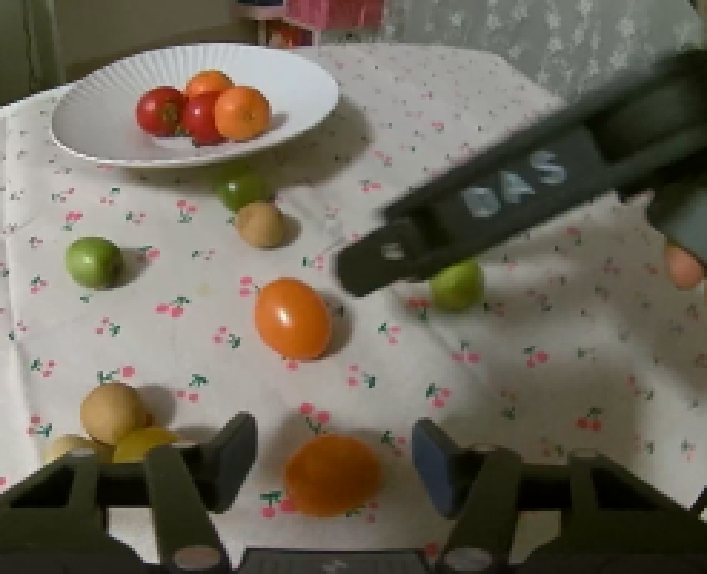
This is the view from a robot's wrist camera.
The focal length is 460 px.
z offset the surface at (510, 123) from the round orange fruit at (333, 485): 26.6 centimeters.
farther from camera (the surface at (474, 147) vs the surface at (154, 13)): The surface at (154, 13).
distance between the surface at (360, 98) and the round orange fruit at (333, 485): 35.9 centimeters.
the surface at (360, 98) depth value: 41.0 centimeters.
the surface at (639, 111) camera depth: 7.8 centimeters.
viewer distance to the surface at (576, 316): 24.9 centimeters.
